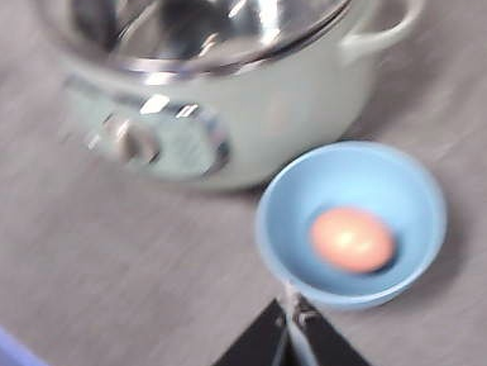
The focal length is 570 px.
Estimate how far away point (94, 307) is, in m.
0.416
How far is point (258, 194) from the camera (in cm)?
45.6
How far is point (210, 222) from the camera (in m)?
0.447
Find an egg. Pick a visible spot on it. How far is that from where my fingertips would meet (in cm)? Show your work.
Where the fingertips would meet: at (290, 311), depth: about 13.4 cm
Egg: at (351, 238), depth: about 39.1 cm
Ahead = object depth - fingertip depth = 39.1 - 13.4 = 25.7 cm
Right of the fingertips: about 4.1 cm
Down from the fingertips: about 0.0 cm
Distance = sqrt(ahead^2 + right^2 + down^2) = sqrt(25.7^2 + 4.1^2 + 0.0^2) = 26.0 cm
